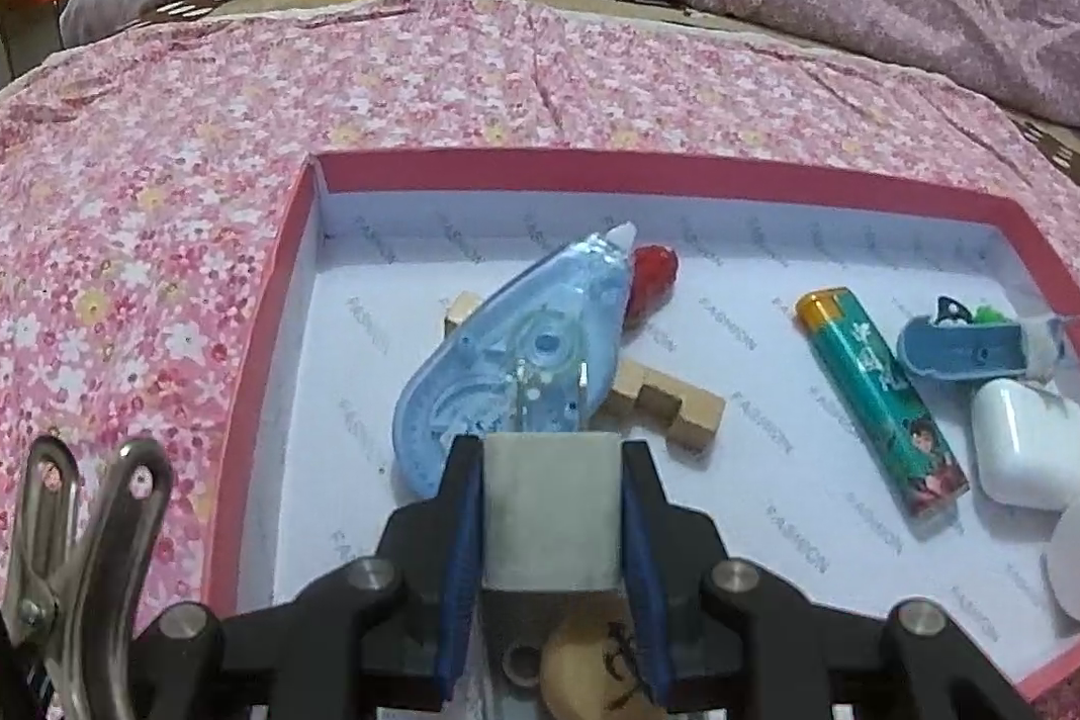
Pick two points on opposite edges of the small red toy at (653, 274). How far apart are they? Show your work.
Real size ≈ 2.3 cm
Opposite edges: (648, 318), (658, 244)
Size in the image = √((658 − 648)² + (318 − 244)²) = 75 px
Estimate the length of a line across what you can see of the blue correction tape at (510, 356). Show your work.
Real size ≈ 7.1 cm
Opposite edges: (394, 465), (629, 294)
Size in the image = √((629 − 394)² + (465 − 294)²) = 291 px
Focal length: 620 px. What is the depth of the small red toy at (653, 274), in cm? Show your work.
Depth = focal length × real size ÷ size in the image = 620 × 2.3 ÷ 75 = 19.0 cm
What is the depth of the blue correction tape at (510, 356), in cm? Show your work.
Depth = focal length × real size ÷ size in the image = 620 × 7.1 ÷ 291 = 15.1 cm
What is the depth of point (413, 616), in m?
0.073
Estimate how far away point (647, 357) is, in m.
0.173
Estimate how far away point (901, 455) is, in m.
0.150
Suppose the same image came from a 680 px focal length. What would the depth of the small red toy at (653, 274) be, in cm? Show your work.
Depth = focal length × real size ÷ size in the image = 680 × 2.3 ÷ 75 = 20.9 cm
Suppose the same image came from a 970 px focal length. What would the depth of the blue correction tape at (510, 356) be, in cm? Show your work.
Depth = focal length × real size ÷ size in the image = 970 × 7.1 ÷ 291 = 23.7 cm
